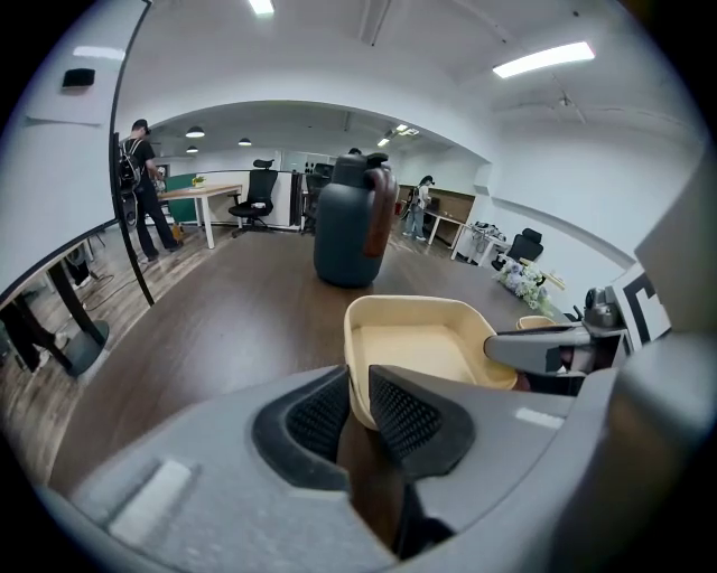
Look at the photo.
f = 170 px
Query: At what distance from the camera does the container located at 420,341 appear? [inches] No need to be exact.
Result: approximately 6 inches
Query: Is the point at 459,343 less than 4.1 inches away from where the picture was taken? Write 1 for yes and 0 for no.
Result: 0
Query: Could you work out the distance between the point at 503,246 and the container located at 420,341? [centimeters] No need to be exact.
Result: approximately 321 centimeters
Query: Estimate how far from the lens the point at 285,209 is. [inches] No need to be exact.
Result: approximately 101 inches
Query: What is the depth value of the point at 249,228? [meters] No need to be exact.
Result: approximately 2.57 meters
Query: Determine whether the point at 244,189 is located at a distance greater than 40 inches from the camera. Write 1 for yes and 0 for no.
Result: 1
